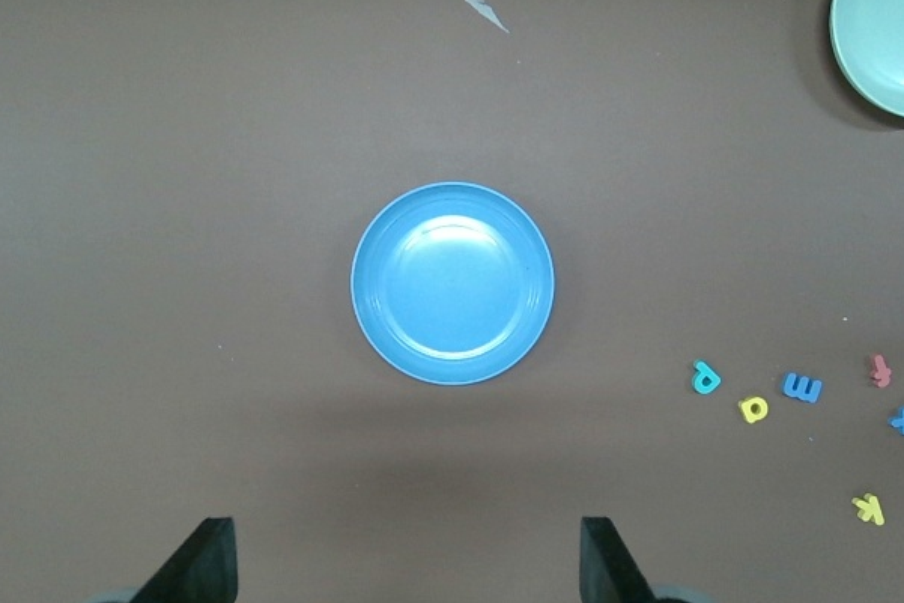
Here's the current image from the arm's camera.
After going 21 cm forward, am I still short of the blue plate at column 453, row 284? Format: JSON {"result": true}
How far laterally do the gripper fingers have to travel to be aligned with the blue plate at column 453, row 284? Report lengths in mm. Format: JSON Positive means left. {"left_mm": -16}
